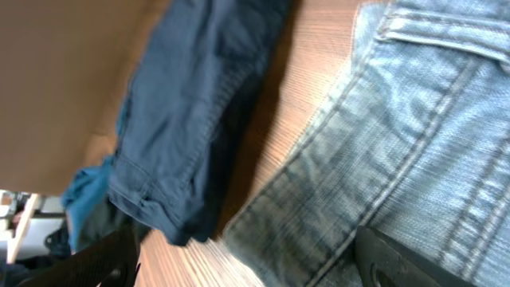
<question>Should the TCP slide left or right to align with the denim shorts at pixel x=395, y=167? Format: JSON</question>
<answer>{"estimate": "right"}</answer>
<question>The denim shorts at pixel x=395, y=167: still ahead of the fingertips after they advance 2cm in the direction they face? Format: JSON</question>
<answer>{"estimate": true}</answer>
